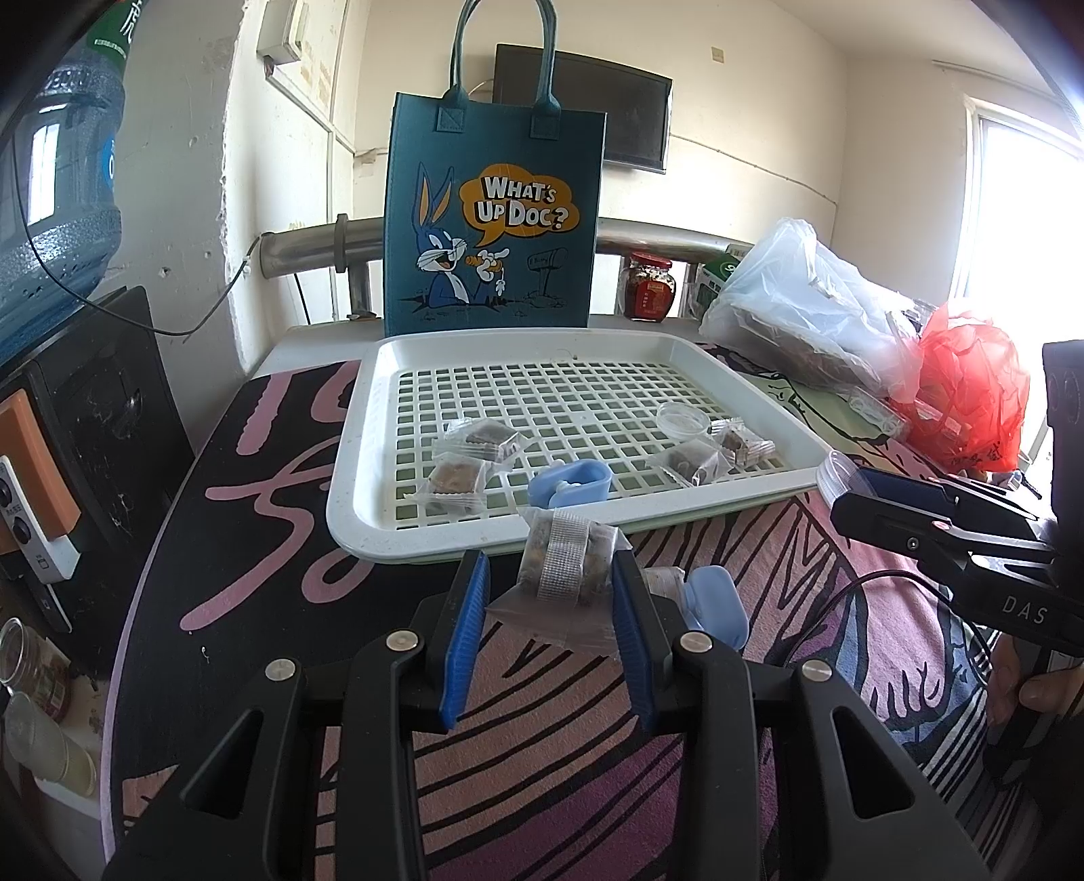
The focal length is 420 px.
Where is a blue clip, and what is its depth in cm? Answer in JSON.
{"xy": [581, 481], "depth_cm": 21.9}
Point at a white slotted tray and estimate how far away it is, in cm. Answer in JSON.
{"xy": [581, 393], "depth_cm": 33.5}
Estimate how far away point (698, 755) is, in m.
0.047
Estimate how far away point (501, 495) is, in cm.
22.3
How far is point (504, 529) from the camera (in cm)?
16.8
